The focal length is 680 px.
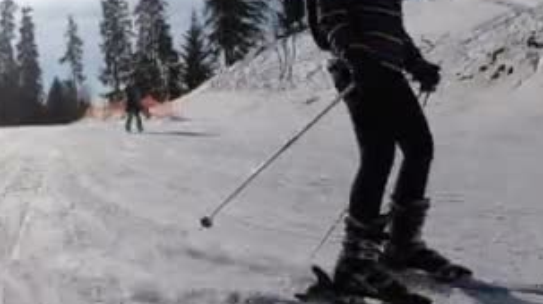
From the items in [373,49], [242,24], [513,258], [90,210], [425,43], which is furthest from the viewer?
[242,24]

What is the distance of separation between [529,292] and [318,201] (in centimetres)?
261

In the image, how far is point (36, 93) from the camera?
2765 inches

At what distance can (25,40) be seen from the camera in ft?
232

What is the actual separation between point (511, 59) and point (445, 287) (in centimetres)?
1454

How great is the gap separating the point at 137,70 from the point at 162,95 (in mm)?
3415

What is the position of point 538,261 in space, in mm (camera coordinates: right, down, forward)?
(1378, 565, 3547)

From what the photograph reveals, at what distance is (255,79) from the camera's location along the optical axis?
32131mm

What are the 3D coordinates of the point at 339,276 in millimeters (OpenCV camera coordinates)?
(298, 541, 3017)

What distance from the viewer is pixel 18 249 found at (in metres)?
4.04

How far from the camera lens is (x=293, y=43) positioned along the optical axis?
34.9 metres

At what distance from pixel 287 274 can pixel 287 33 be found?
36.5 meters

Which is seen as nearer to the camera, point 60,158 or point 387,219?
point 387,219

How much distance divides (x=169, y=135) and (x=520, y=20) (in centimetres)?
1063

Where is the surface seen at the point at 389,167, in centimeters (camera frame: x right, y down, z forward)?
(53, 7, 303)

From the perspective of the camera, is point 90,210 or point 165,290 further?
point 90,210

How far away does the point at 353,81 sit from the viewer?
3.05 meters

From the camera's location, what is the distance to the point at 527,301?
116 inches

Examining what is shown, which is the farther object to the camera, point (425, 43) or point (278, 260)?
point (425, 43)

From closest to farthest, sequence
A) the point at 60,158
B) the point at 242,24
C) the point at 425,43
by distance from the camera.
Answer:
1. the point at 60,158
2. the point at 425,43
3. the point at 242,24

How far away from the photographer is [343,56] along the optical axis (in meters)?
3.05

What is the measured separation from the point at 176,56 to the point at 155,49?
6.22ft

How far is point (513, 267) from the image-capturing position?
137 inches
